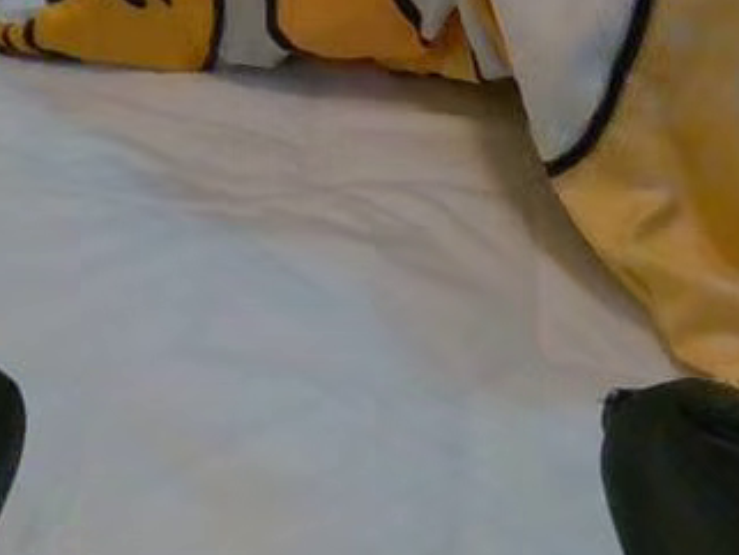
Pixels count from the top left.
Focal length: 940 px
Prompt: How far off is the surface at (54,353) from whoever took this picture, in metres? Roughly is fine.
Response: 0.32 metres.

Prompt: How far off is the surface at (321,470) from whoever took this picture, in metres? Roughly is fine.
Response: 0.29 metres.

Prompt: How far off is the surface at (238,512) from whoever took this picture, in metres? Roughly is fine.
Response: 0.28 metres.

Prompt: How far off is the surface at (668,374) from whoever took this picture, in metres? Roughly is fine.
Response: 0.33 metres.

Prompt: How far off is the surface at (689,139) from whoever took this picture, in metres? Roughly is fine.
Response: 0.31 metres.

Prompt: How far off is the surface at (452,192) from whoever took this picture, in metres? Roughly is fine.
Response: 0.40 metres.

